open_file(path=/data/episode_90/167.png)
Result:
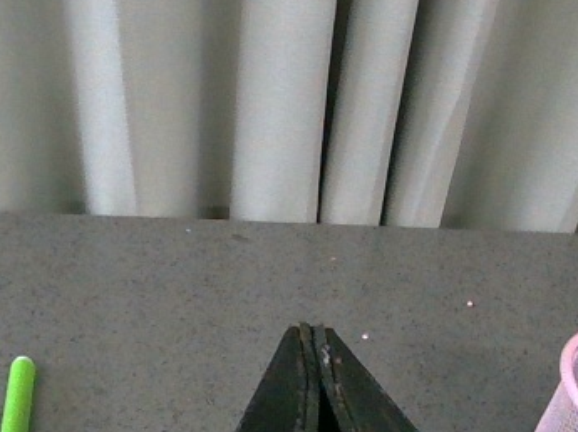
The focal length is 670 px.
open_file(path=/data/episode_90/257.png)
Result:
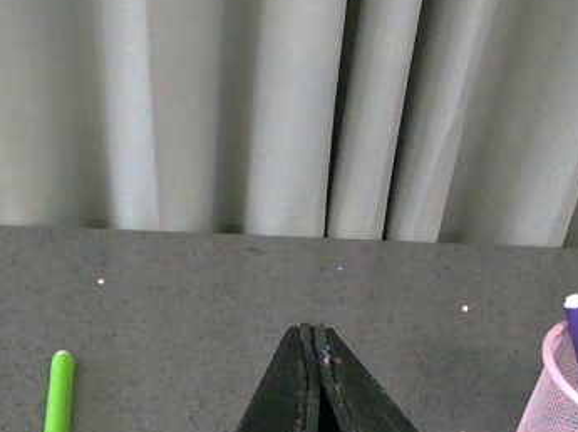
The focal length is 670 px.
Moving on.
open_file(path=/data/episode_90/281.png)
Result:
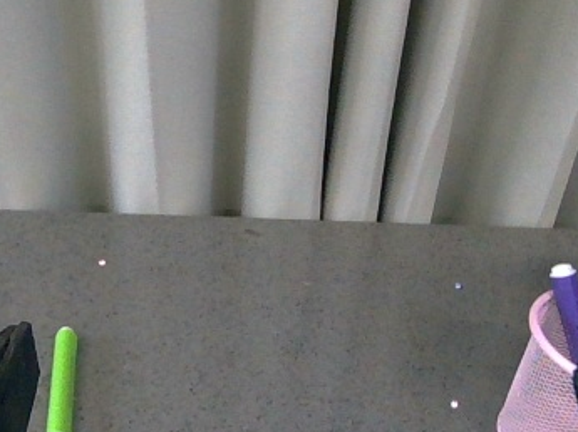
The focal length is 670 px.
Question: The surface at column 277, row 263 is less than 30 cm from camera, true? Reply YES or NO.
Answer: NO

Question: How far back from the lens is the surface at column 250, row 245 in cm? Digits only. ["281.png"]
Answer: 62.2

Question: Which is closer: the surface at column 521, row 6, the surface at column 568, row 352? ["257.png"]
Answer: surface at column 568, row 352

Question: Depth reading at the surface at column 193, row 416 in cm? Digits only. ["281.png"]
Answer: 44.1

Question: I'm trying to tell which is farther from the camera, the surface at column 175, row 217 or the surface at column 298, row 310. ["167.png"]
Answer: surface at column 175, row 217

